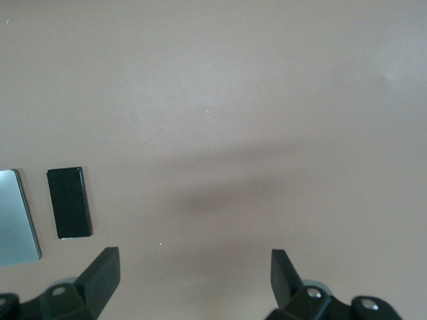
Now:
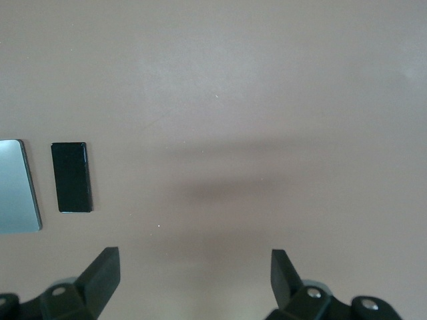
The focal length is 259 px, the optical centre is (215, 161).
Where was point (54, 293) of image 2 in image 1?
on the gripper
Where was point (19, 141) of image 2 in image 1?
[13, 170]
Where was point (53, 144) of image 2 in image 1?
[48, 171]
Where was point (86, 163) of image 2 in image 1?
[83, 187]
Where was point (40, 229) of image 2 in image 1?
[39, 258]
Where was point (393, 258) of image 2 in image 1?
[395, 255]
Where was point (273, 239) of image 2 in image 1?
[276, 247]
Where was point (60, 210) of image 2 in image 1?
[59, 237]
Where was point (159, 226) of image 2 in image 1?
[160, 244]
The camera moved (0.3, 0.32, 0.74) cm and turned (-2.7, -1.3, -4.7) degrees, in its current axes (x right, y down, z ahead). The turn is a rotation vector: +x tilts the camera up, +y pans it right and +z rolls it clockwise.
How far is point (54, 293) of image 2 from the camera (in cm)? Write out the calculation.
In image 1: it moves with the camera, so can't triangulate
Depth by eye ≈ 10.4 cm
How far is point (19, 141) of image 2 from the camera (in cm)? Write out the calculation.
In image 1: (13, 170)
Lens distortion: small
With the camera's turn undone = (13, 170) rotated by (2.7, 1.3, 4.7) degrees = (23, 142)
Disparity in x = 23 − 19 = 4 px, too small to triangulate
Depth by eye ≈ 54.4 cm
